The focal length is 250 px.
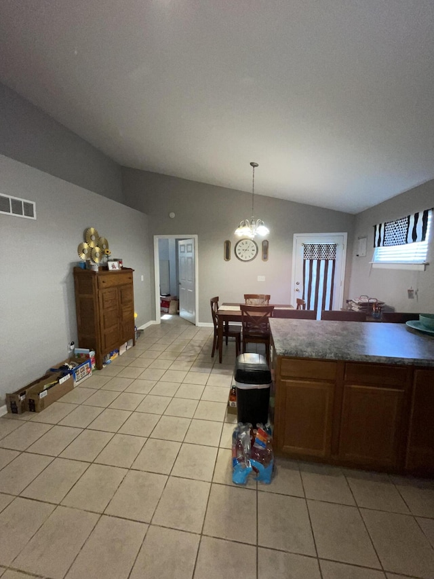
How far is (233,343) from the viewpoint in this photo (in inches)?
173

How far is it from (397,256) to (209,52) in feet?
10.2

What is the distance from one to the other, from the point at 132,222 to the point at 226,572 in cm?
480

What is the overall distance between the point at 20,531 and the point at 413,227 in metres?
4.21

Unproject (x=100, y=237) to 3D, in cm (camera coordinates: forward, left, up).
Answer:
(380, 182, 81)

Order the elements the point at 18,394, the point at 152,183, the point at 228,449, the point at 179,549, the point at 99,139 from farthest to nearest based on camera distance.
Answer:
1. the point at 152,183
2. the point at 99,139
3. the point at 18,394
4. the point at 228,449
5. the point at 179,549

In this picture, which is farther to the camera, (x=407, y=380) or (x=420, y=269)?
(x=420, y=269)

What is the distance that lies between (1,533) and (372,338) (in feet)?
8.63

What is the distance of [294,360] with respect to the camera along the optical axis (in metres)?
1.66

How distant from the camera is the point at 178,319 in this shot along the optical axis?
20.1ft

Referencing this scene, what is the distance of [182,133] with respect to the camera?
290cm

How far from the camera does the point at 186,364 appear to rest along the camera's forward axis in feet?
11.4

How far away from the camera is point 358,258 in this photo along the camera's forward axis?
176 inches

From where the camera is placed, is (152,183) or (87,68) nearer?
(87,68)

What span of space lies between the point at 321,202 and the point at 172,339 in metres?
3.71

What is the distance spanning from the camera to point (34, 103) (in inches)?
122

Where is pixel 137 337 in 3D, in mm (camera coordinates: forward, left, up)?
(4641, 1509, -912)

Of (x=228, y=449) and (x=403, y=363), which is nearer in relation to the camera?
(x=403, y=363)

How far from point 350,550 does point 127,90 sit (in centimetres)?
367

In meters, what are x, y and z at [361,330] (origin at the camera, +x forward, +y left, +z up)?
(2.11, -1.24, -0.36)

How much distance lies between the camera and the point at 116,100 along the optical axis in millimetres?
2484

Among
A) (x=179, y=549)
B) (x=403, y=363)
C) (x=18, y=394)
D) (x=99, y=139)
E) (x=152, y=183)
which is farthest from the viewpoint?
(x=152, y=183)

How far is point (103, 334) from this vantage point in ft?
11.1
